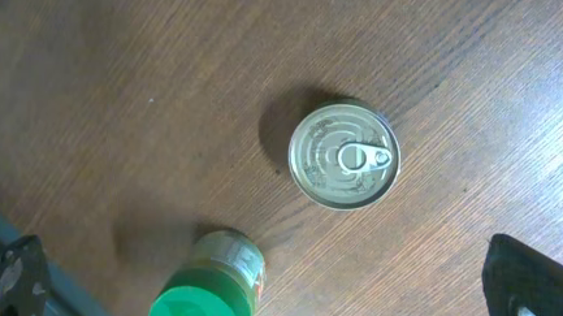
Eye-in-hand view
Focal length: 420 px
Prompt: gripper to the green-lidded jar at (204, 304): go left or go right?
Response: left

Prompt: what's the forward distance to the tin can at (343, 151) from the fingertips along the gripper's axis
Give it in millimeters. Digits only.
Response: 179

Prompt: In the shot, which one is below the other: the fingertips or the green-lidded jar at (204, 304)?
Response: the green-lidded jar at (204, 304)

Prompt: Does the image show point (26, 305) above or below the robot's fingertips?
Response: below

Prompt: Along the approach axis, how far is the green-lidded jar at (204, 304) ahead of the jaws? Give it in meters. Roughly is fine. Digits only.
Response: 0.12

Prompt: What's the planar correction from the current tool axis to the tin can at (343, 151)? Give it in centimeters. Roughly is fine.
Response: right by 5, down by 8

